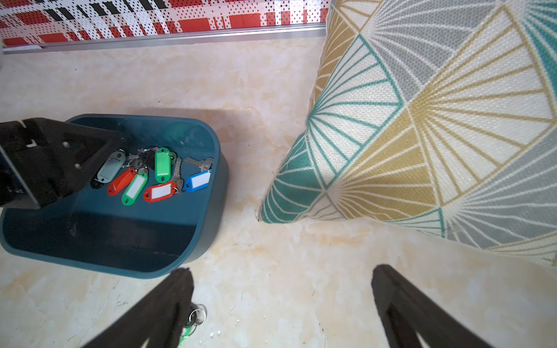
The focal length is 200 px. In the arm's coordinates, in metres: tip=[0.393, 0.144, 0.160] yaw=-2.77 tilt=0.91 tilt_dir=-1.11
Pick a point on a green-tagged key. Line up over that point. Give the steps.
Green-tagged key: at (195, 316)
Going straight down, the gripper lands at: (295, 275)
Offset right in the image ≈ -0.114 m
Offset up in the image ≈ -0.041 m
Image right, in the arm's axes = (cos(yaw), sin(yaw)) = (cos(-2.77), sin(-2.77)) = (-0.932, -0.363)
Image up, in the arm's axes = (-sin(yaw), cos(yaw)) = (0.363, -0.932)
Move = offset right · image right + offset up · image up = -0.114 · (-0.932, -0.363) + (-0.041) · (0.363, -0.932) = (0.091, 0.080) m
Goal = tip + move = (0.393, 0.144) + (0.091, 0.080) = (0.484, 0.224) m
Distance to move = √(0.091² + 0.080²) = 0.121 m
Lined up before moving (within 0.02 m)? 0.121 ≥ 0.02, so no
